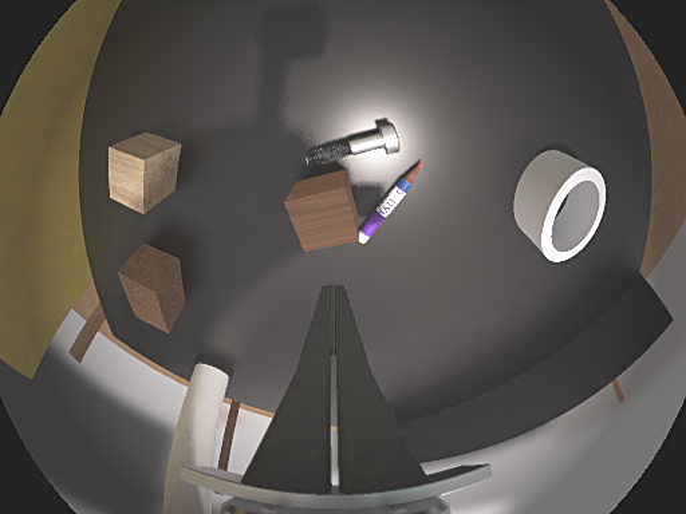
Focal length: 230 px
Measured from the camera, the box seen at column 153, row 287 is seven inches away.
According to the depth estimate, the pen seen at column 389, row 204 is seven inches from the camera.
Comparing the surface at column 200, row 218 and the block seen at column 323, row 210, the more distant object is the surface at column 200, row 218.
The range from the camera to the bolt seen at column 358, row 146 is six inches.
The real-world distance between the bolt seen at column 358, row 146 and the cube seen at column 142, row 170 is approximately six inches.
